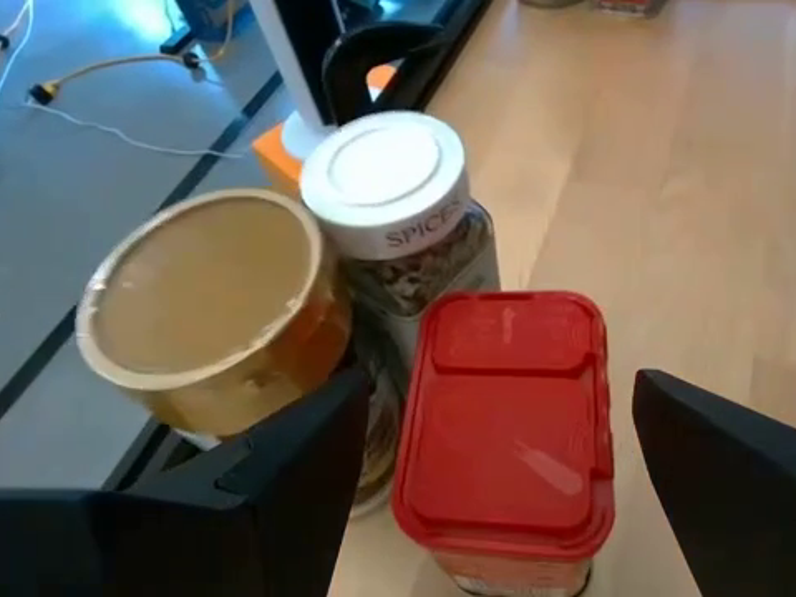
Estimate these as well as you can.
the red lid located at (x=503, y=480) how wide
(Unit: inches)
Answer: Somewhere near 1.9 inches.
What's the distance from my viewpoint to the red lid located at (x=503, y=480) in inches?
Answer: 4.6 inches, roughly.
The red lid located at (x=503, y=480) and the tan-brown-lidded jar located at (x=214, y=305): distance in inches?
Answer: I get 2.9 inches.
